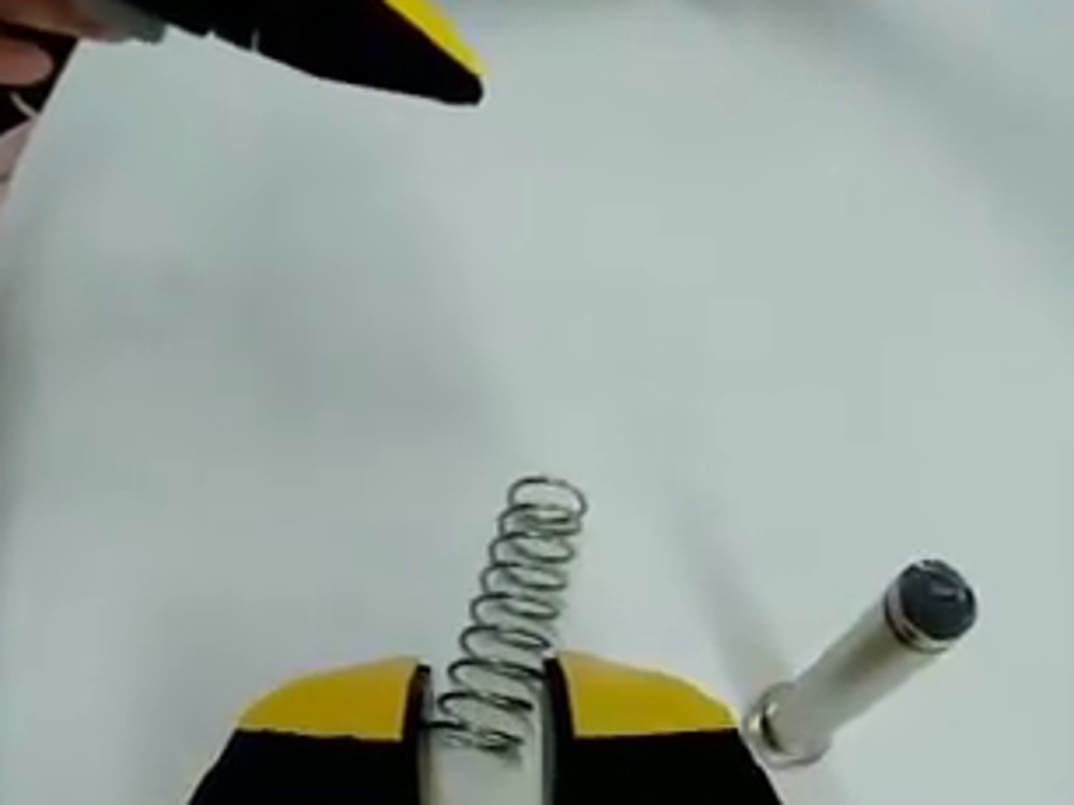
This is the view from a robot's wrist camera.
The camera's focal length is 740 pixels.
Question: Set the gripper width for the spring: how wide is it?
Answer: About 1.6cm across.

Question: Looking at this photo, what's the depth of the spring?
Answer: Roughly 11.6cm from the viewpoint.

